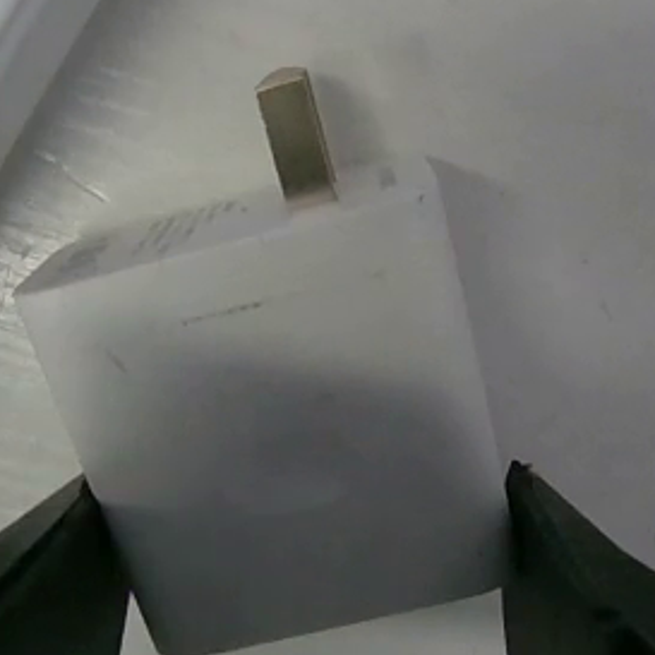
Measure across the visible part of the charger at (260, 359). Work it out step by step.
Actual size ≈ 5.2 cm
Edge pixels: (57, 406), (467, 312)
Size in pixels = sqrt((467 - 57)^2 + (406 - 312)^2) = 421 px
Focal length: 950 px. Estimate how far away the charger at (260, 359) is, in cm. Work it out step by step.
Distance = focal length * actual size / size in pixels = 950 * 5.2 / 421 = 11.7 cm
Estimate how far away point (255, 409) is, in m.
0.12
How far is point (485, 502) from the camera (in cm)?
12.5
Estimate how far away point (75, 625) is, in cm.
11.1
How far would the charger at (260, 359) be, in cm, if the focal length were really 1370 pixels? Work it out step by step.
Distance = focal length * actual size / size in pixels = 1370 * 5.2 / 421 = 16.9 cm
